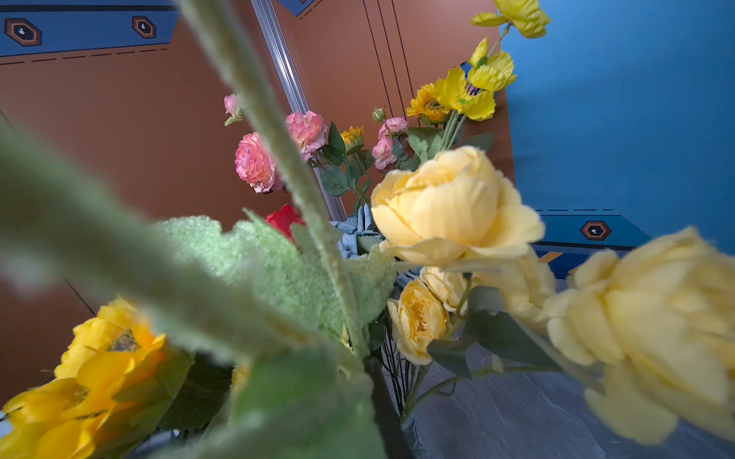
- For my depth test, please say which of the spot at 605,18 and the spot at 583,208 is the farther object.
= spot at 583,208
- Roughly how far is the spot at 102,444 from the spot at 650,183 in the actual scene (centimetres)?
= 73.5
- What depth would a depth sensor at the camera report for the spot at 422,297 (centimetres)?
= 18.8
- Please report how much more distance separates the camera from the spot at 392,97 than from the spot at 646,153. (Unit: centimetres)
= 22.5
- farther from camera: the spot at 102,444 or the spot at 650,183?
= spot at 650,183
- If you measured straight from the spot at 583,208 to the spot at 392,97 with a ruler, what would you get (centimetres)?
= 49.6
